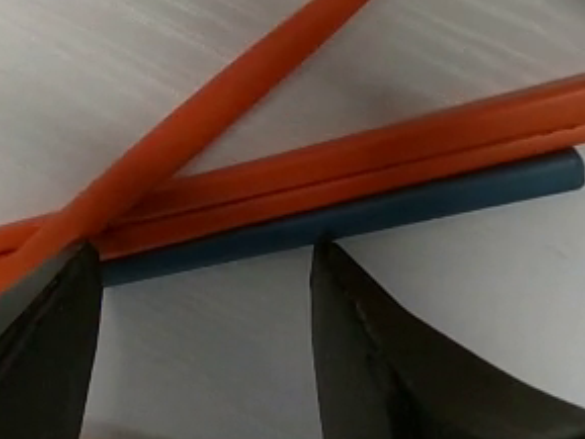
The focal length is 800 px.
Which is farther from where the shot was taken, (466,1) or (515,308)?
(515,308)

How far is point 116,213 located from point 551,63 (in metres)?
0.08

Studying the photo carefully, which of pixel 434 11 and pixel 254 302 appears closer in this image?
pixel 434 11

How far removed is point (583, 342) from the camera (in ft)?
0.50

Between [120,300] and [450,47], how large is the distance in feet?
0.27

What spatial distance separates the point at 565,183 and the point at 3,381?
98mm

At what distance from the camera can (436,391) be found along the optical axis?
3.22 inches

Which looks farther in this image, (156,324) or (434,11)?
(156,324)

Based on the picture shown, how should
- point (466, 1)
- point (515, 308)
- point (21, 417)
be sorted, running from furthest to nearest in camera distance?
point (515, 308) > point (466, 1) > point (21, 417)

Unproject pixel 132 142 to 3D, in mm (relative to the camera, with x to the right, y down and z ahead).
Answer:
(-30, -15, 148)

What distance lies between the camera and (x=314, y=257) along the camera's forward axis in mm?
149

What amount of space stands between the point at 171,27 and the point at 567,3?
0.07 m

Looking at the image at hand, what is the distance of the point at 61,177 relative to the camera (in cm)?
15.3

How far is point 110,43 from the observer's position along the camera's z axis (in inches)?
5.55

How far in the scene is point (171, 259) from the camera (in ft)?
0.51

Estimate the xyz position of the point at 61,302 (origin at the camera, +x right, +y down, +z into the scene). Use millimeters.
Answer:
(-33, 12, 113)

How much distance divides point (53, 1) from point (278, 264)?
6.5cm

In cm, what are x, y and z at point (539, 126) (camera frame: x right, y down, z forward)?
(4.2, -1.6, 13.7)

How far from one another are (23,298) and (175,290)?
53 mm

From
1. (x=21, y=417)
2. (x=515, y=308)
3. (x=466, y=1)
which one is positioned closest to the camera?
(x=21, y=417)

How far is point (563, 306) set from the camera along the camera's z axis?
0.15 m

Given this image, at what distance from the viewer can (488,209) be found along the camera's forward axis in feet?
0.47

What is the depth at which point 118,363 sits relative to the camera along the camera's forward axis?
0.557 feet
